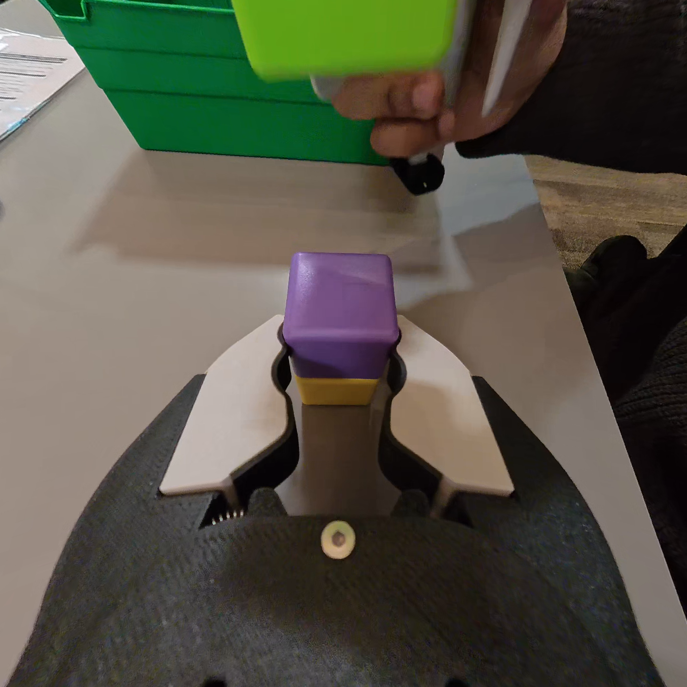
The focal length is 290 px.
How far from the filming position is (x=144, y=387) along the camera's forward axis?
0.174 meters

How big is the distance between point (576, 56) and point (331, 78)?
0.185 m

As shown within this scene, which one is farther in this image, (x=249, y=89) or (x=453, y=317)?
(x=249, y=89)

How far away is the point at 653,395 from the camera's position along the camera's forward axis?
18.9cm

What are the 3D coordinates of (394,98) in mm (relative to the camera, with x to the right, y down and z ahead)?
(24, -118, 139)

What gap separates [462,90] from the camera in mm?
156

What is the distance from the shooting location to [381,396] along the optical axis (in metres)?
0.178

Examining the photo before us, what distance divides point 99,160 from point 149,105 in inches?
3.09

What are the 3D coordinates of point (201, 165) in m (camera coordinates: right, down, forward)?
(-0.137, -0.173, 0.280)

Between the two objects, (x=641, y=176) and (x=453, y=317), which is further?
(x=641, y=176)

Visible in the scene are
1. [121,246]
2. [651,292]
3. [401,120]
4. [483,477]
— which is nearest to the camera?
[483,477]

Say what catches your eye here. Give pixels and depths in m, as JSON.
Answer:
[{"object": "paper sheet", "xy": [29, 74], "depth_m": 0.346}, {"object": "yellow cube", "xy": [336, 390], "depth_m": 0.146}, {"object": "grey table", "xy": [148, 297], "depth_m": 0.205}, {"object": "purple cube", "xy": [338, 297], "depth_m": 0.107}, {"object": "lime green cube", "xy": [345, 33], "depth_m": 0.053}, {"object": "green bin", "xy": [208, 111], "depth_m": 0.252}]

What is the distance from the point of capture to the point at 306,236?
0.241m

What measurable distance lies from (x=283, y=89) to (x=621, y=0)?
0.735ft

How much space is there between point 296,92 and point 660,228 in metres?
1.947

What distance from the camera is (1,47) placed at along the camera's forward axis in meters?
0.376

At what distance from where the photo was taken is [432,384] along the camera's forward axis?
8.9 centimetres

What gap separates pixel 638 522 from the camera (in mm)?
151
